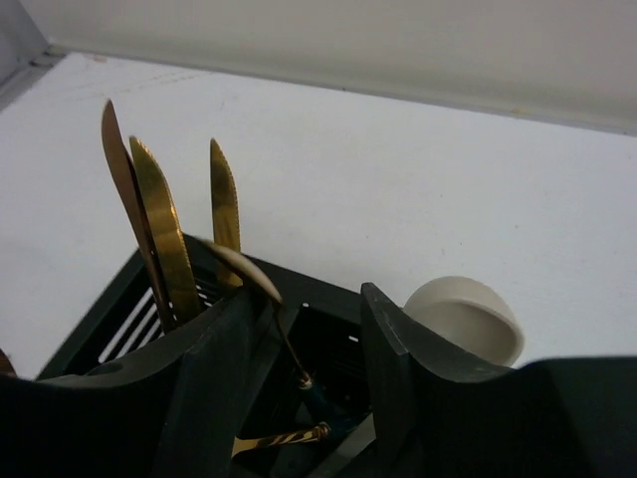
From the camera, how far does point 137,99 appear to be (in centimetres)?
51.8

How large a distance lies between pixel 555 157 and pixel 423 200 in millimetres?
158

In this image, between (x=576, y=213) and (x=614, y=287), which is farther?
(x=576, y=213)

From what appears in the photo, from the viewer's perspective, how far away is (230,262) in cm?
19.2

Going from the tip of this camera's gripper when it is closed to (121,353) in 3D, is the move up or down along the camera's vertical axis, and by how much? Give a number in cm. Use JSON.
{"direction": "down", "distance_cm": 4.3}

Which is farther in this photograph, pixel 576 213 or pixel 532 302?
pixel 576 213

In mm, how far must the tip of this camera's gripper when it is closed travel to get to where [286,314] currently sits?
48

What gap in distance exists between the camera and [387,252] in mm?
362

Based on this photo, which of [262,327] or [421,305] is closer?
[421,305]

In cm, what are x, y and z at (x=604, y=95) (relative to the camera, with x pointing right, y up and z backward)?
(32.3, 16.7, -44.2)

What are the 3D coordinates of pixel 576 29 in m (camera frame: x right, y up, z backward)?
(0.261, 0.217, -0.396)

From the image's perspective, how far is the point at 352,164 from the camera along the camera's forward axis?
427 millimetres

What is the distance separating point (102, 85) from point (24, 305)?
33.6 centimetres

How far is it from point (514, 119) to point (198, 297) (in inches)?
16.31

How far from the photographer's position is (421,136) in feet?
1.46

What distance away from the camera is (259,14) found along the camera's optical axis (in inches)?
19.21

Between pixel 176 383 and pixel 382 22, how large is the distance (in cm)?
48.0

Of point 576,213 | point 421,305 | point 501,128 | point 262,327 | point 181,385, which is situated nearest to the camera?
point 181,385

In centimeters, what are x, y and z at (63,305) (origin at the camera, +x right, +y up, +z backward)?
(-23.0, -5.7, -34.9)

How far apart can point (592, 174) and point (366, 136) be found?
23.8 centimetres

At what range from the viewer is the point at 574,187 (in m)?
0.39

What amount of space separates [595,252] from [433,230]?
0.14m

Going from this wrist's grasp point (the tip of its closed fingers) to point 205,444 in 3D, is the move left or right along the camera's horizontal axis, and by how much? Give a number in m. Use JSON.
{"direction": "left", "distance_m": 0.021}

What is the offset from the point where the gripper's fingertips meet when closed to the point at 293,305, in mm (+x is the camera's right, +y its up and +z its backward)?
(-8, -12, -46)

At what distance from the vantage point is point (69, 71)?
0.57 m

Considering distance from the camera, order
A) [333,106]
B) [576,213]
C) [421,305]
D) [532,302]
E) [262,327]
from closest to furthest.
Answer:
[421,305]
[262,327]
[532,302]
[576,213]
[333,106]

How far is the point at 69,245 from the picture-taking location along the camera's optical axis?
1.268ft
